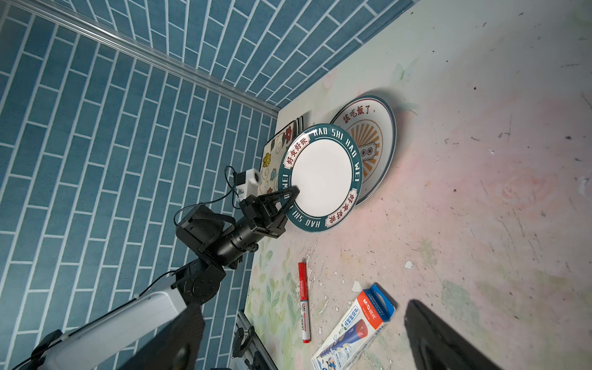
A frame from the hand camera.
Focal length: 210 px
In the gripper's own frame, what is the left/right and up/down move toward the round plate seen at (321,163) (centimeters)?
right: 4.2 cm, down: 3.7 cm
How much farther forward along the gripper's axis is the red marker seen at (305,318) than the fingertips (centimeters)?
21.5 cm
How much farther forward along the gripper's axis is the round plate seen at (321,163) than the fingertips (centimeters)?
29.5 cm
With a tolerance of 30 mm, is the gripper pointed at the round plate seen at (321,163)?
no
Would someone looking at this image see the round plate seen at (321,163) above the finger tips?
yes
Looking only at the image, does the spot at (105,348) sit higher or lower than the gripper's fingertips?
lower
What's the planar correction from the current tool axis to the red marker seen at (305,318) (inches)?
right: 0.5 in, down: 12.6 in
